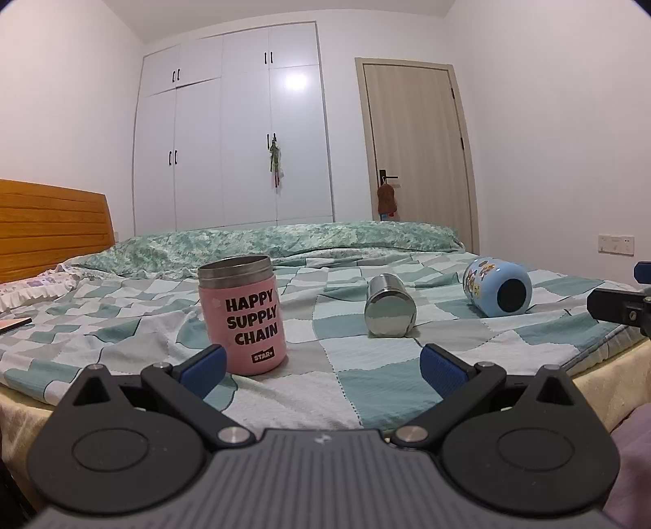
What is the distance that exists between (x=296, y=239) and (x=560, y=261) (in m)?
1.59

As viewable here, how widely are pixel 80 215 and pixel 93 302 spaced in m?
1.32

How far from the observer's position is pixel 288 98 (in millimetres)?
2217

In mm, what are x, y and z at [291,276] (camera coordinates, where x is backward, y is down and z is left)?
(-913, 14, 101)

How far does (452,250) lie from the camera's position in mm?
1189

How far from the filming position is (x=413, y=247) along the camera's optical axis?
3.759ft

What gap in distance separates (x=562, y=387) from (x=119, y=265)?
4.827ft

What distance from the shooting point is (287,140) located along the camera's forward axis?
7.416 ft

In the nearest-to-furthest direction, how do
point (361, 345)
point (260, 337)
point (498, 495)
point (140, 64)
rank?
1. point (498, 495)
2. point (260, 337)
3. point (361, 345)
4. point (140, 64)

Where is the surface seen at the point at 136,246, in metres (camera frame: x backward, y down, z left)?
(-1.230, -0.118, 0.884)

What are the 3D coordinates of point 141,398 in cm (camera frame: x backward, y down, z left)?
(-8.2, 4.2, 6.1)

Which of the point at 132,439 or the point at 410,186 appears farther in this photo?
the point at 410,186

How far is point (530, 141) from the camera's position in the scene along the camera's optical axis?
1557 mm

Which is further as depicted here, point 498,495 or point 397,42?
point 397,42

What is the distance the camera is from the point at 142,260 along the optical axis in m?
1.18

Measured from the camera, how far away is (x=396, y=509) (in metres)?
0.04

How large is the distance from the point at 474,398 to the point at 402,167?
2.48 metres

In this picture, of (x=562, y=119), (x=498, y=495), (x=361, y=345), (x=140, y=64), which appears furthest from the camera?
(x=140, y=64)

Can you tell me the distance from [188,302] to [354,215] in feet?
6.12

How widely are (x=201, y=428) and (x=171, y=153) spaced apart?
2.74m

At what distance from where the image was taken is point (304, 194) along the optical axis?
2316 millimetres

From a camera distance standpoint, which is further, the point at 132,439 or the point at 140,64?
the point at 140,64

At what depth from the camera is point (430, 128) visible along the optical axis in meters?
2.29
